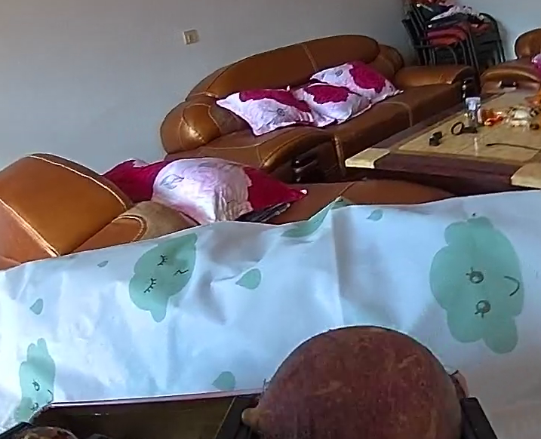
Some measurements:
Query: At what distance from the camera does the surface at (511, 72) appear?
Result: Approx. 9.7 ft.
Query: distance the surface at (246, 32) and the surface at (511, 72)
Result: Approx. 6.3 ft.
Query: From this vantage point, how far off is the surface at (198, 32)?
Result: Approx. 9.3 ft.
